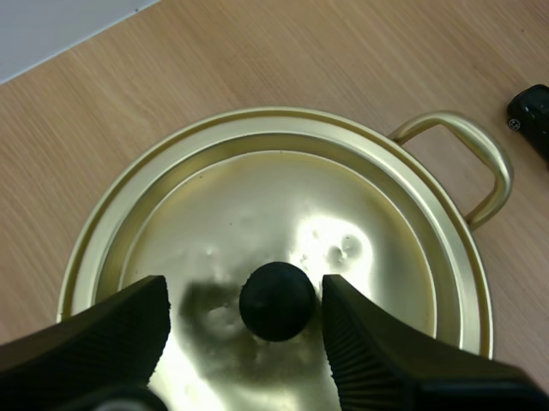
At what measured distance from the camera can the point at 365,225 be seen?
0.145m

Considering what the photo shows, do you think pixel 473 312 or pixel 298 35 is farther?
pixel 298 35

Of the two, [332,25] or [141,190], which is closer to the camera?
[141,190]

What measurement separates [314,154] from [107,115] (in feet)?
0.533

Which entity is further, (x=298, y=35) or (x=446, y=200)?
(x=298, y=35)

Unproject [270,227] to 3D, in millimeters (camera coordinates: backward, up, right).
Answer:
(-144, -10, -4)

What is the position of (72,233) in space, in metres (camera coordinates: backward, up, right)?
(-0.213, -0.018, -0.134)

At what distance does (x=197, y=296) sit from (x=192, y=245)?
0.072 feet

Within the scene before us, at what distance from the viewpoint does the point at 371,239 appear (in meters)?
0.144

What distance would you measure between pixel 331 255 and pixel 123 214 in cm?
9.0

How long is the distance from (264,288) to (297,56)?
19.4 cm

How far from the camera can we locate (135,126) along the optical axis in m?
0.232

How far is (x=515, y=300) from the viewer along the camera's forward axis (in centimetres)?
20.6

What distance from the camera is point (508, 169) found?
129 mm

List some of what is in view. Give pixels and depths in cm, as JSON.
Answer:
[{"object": "lid", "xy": [283, 206], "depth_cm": 14.7}]

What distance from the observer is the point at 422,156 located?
0.228m

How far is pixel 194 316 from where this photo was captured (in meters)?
0.134

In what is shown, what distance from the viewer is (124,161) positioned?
225mm
